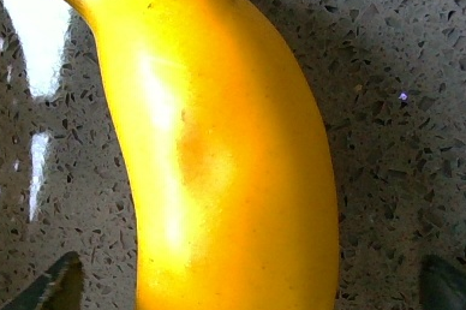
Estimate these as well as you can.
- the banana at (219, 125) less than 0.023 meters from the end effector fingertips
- no
